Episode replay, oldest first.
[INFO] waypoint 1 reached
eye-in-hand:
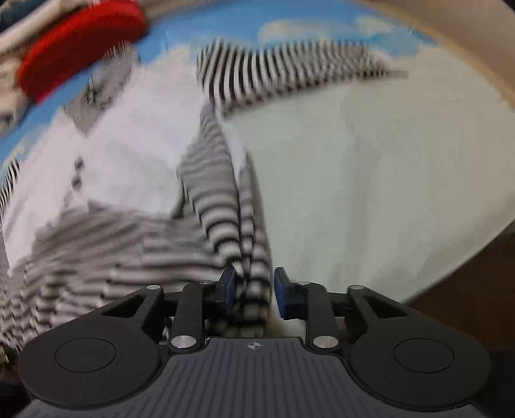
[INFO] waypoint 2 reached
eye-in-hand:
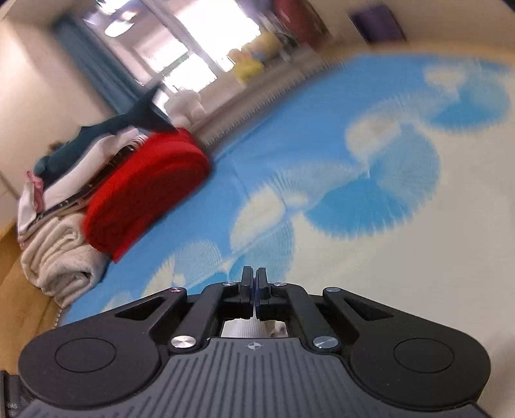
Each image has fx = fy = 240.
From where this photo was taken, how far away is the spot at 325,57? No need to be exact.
105 cm.
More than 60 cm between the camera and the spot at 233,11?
Yes.
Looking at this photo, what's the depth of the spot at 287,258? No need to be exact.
35 cm.
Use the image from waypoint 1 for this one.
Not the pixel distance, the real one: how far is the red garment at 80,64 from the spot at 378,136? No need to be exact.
102 cm.
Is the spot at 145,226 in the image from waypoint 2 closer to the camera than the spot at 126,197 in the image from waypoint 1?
No.
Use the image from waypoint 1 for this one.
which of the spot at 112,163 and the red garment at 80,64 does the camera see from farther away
The red garment at 80,64.
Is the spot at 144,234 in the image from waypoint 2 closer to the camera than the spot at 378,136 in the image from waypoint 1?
No.
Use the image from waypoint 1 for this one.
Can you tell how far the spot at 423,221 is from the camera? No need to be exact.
20 cm.
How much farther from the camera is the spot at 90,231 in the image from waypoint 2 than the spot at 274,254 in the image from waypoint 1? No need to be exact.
56 cm.
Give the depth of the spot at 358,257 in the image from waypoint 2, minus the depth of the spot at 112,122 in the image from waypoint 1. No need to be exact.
-8 cm.
